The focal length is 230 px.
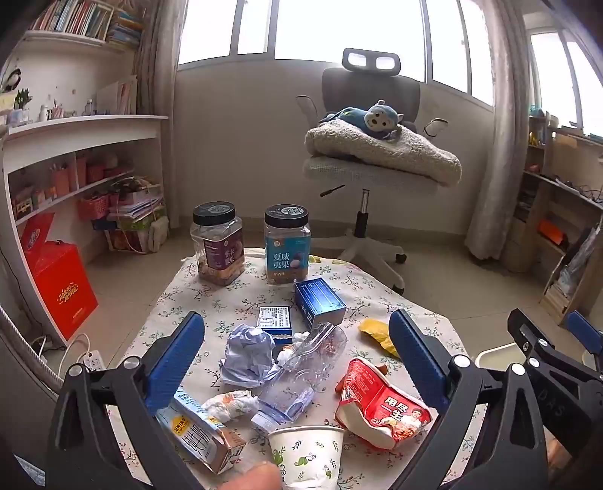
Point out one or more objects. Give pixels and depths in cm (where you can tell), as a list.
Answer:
- crumpled blue-white paper (249, 354): 27.8 cm
- yellow wrapper (377, 334): 36.7 cm
- crushed clear plastic bottle (302, 373)
- floral-cloth table (234, 298): 45.9 cm
- red box (62, 283)
- milk carton (200, 434)

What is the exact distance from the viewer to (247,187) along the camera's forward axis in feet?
4.288

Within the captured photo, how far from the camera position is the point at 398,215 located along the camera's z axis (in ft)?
4.493

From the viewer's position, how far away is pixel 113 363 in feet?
1.641

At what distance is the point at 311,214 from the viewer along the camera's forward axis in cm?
138.3

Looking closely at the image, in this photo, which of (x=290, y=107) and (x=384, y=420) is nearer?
(x=384, y=420)

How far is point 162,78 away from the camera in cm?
87.8

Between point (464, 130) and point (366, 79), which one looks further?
point (464, 130)

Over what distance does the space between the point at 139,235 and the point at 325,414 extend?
4.056 ft

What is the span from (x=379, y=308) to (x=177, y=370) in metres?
0.435

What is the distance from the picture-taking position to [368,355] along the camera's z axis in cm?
34.5

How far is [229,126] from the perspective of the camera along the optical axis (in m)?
1.138

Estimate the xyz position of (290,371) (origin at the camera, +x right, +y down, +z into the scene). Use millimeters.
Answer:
(-9, 157, 270)

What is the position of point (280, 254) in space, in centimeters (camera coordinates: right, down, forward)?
(-3.4, 1.0, 48.0)

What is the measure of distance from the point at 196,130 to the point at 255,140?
1.199ft

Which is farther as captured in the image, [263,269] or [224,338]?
[263,269]

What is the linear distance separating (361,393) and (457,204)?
1.564 metres

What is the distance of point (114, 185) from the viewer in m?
0.949
